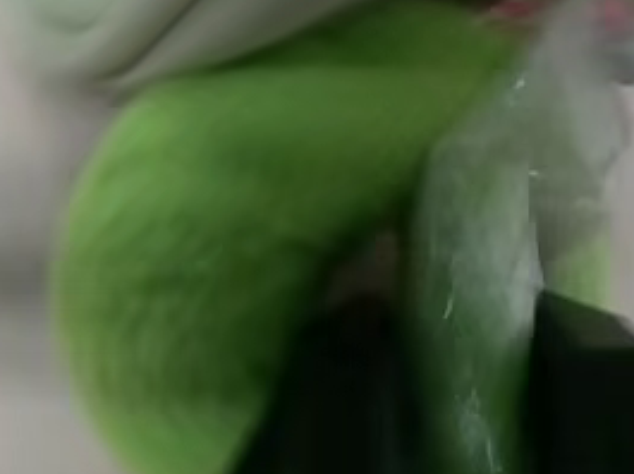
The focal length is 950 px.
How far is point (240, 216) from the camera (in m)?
0.084
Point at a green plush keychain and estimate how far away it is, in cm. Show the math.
Position in the image: (235, 223)
Edges: (91, 416), (359, 14)
Span in the image = √((359 - 91)² + (416 - 14)²) = 483 px
True span ≈ 4.7 cm
Distance from the camera = focal length × true span / span in the image = 950 × 4.7 / 483 = 9.2 cm
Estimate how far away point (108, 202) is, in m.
0.085
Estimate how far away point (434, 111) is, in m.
0.090
